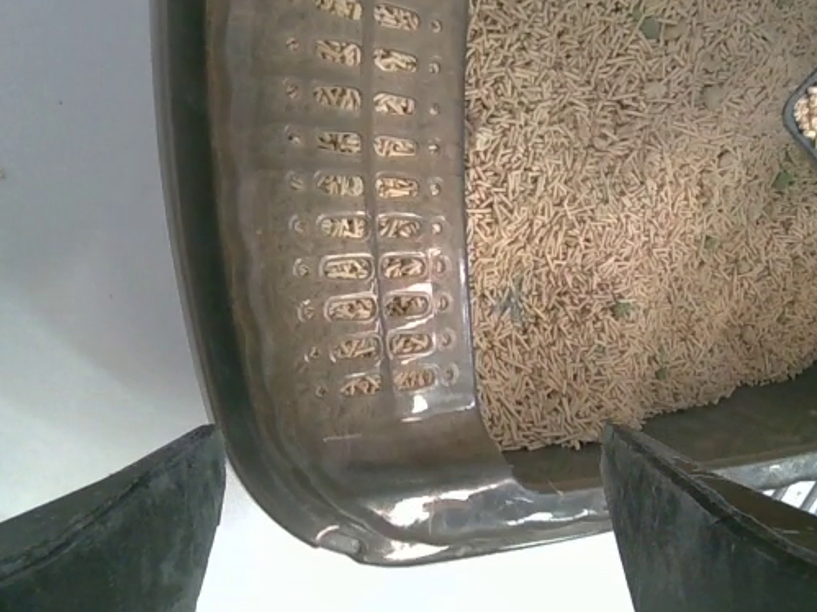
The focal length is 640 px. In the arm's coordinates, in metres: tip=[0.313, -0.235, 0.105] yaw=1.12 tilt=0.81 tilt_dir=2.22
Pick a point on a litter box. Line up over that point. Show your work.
Litter box: at (367, 450)
Where the gripper would land: (383, 422)
Gap right in the picture: about -0.005 m
Gap up in the picture: about -0.007 m
Picture right, in the arm's axes = (cos(yaw), sin(yaw)) = (cos(1.12), sin(1.12)) = (0.436, 0.900)
Picture up, in the arm's axes = (-sin(yaw), cos(yaw)) = (-0.900, 0.436)
Move = gap right * picture right + gap up * picture up = -0.005 * (0.436, 0.900) + (-0.007) * (-0.900, 0.436) = (0.004, -0.008) m
New position = tip + move = (0.313, -0.235) + (0.004, -0.008) = (0.317, -0.243) m
Length of the move = sqrt(0.004^2 + (-0.008)^2) = 0.009 m
Lined up to begin with (within 0.02 m)? 0.009 < 0.02, so yes
